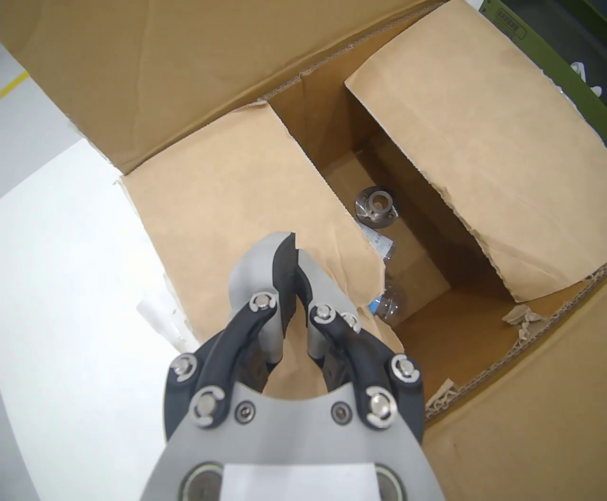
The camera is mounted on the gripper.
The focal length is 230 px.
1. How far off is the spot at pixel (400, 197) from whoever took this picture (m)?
0.295
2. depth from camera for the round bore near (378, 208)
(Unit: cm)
29.4
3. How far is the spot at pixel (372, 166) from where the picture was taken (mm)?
305
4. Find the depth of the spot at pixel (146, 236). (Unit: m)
0.322
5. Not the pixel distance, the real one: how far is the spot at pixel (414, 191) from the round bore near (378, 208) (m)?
0.054
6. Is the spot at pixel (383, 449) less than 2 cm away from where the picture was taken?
no
